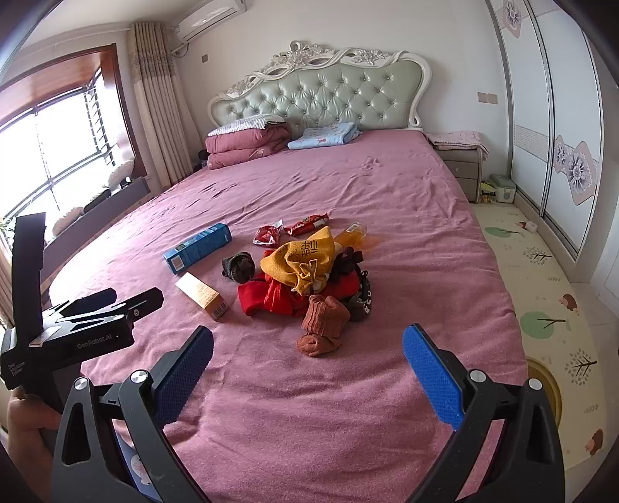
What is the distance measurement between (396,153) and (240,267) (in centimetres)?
98.4

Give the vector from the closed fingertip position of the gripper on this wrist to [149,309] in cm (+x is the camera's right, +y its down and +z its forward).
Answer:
(-12.9, 0.3, 2.9)

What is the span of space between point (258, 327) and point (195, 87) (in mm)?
2885

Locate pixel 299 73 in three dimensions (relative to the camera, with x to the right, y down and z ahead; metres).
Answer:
(-0.072, -1.623, 1.596)

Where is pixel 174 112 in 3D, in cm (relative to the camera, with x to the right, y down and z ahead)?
(-142.7, -158.7, 188.3)

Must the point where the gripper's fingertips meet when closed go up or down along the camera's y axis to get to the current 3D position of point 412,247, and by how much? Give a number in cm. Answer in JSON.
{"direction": "up", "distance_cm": 6.0}

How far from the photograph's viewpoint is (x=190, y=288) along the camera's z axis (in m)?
0.39

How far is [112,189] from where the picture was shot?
1.66 m

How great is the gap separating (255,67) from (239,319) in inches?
93.88

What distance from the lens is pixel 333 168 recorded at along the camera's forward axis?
94.2 cm

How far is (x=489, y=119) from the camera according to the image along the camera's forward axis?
132.0 cm

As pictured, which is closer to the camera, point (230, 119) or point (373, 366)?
point (373, 366)

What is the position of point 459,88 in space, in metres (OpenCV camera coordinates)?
(1.264, -1.426, 1.278)

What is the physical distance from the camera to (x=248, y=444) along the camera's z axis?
181 millimetres

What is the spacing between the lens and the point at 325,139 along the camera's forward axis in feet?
4.93

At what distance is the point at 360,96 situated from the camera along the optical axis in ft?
5.13

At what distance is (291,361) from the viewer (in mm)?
266

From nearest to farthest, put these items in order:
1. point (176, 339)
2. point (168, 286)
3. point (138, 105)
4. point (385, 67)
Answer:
point (176, 339)
point (168, 286)
point (385, 67)
point (138, 105)

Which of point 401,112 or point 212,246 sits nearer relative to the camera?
point 212,246

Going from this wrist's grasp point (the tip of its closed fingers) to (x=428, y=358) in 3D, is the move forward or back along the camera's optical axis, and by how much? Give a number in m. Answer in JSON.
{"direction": "back", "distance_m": 0.043}

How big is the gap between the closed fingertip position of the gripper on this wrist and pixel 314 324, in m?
0.14

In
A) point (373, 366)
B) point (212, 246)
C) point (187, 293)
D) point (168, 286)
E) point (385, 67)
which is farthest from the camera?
point (385, 67)

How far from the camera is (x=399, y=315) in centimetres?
29.5

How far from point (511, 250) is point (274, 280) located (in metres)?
1.43

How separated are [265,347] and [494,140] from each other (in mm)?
2345

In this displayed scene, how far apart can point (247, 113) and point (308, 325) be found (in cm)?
232.3

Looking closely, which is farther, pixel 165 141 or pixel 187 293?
pixel 165 141
